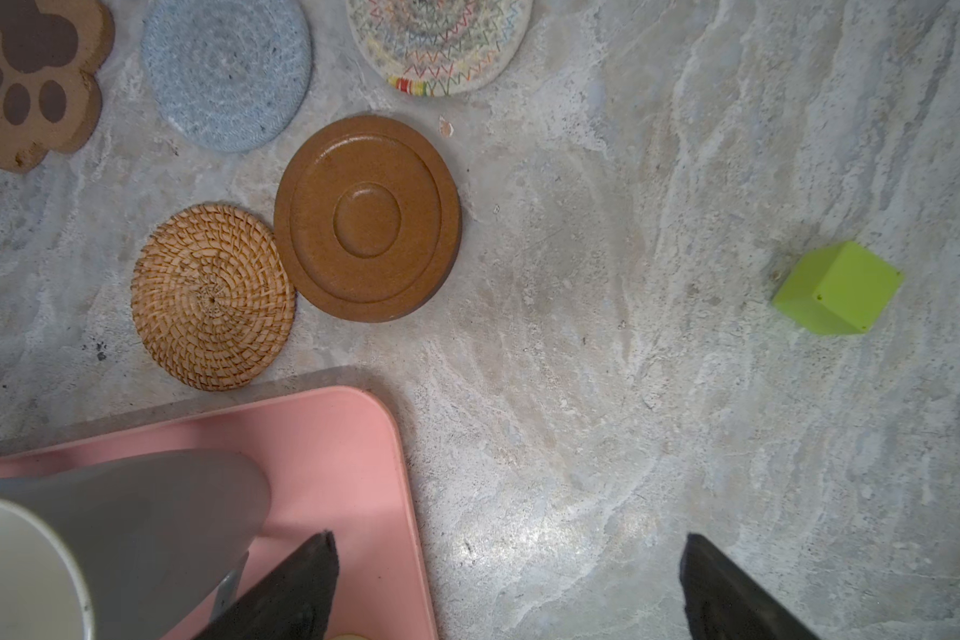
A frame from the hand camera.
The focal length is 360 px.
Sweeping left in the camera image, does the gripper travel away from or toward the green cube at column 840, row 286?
Away from

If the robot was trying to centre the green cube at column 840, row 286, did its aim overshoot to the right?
No

